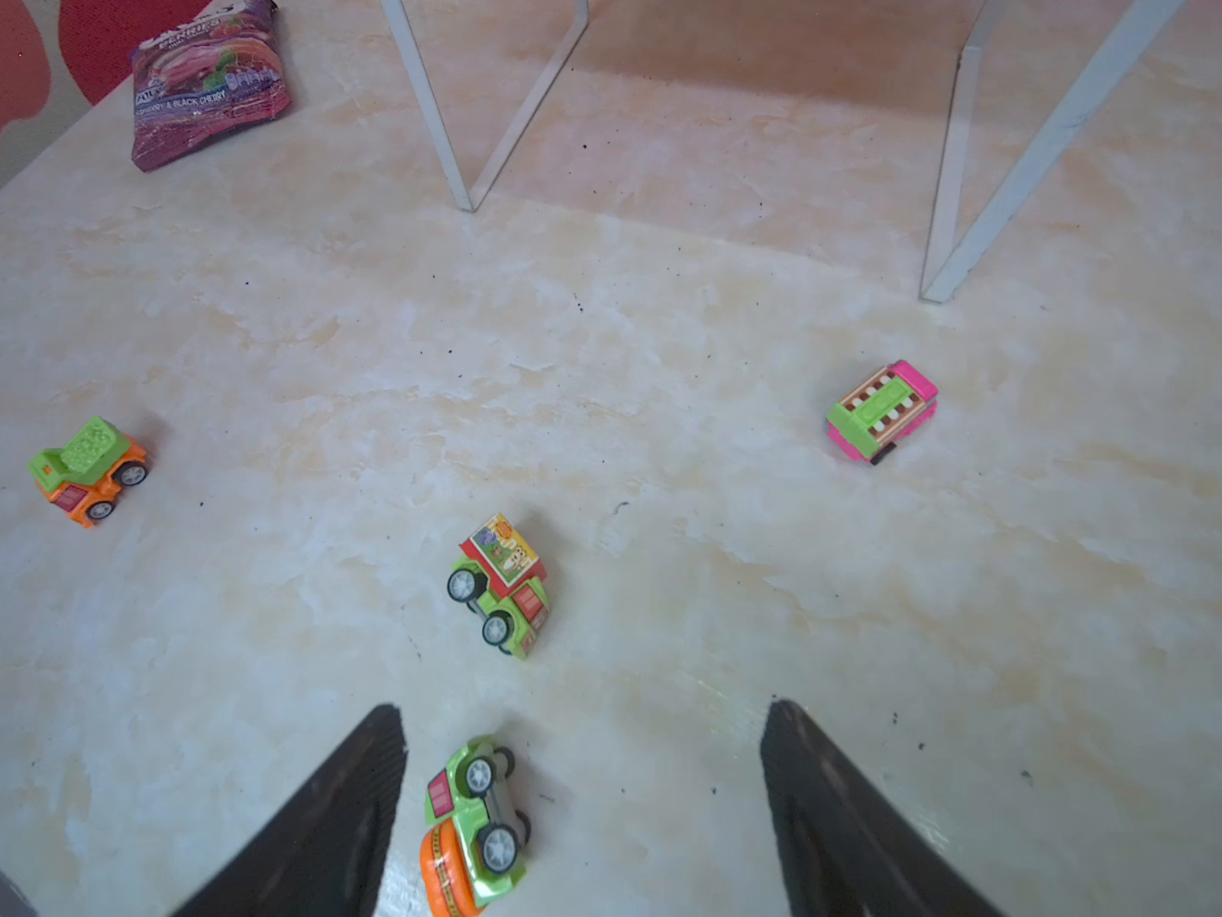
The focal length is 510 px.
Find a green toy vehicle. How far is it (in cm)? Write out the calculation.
Position in the image: (476, 838)
Edges: (432, 826), (530, 826)
Apparent size = 530 - 432 = 98 px
True size ≈ 3.7 cm
Distance from the camera = focal length * true size / apparent size = 510 * 3.7 / 98 = 19.3 cm
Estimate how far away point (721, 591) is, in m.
0.229
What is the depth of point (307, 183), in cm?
38.2
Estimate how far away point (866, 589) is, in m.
0.222
